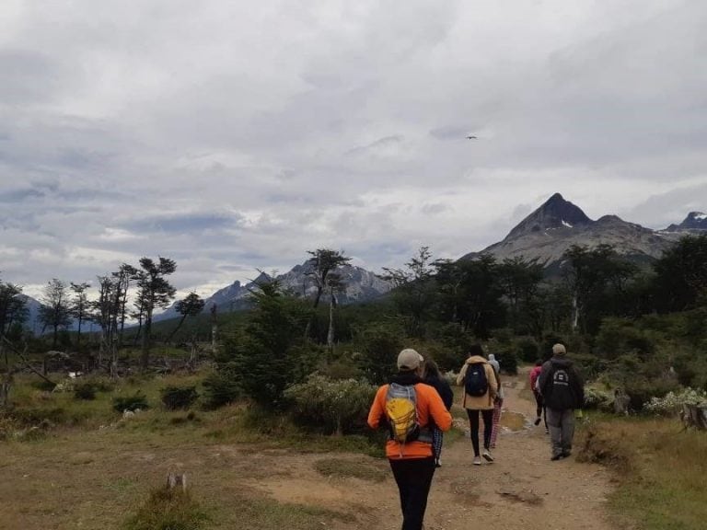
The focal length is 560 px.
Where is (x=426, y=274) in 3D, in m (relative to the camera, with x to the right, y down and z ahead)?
(6.40, 0.85, 48.62)

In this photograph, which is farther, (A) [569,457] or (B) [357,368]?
(B) [357,368]

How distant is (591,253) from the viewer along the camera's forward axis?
57438 millimetres

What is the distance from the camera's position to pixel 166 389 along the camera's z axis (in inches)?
724

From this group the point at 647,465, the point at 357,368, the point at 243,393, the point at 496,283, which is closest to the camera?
the point at 647,465

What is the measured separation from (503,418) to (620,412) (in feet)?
10.1

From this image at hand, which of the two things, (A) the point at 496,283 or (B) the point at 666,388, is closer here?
(B) the point at 666,388

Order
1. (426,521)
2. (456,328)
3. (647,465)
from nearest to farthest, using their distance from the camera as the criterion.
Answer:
(426,521) < (647,465) < (456,328)

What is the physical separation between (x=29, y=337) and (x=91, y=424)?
5260 cm

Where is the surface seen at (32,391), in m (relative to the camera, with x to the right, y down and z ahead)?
(-13.58, 5.36, 23.53)

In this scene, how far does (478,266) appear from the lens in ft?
181

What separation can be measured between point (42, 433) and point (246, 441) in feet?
19.2

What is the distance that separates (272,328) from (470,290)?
43.5 meters

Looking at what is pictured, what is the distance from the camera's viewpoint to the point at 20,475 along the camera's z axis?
8.25 metres

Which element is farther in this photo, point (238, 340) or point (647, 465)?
point (238, 340)

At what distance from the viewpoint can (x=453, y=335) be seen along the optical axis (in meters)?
33.4

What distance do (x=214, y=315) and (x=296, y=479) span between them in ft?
108

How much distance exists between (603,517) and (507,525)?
117cm

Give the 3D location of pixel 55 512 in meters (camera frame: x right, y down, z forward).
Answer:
(-3.41, 2.83, 6.37)

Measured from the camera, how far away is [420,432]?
4.70 m

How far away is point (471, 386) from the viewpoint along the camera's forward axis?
29.4 ft

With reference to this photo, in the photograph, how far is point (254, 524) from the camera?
237 inches

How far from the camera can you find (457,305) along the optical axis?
52.2 meters
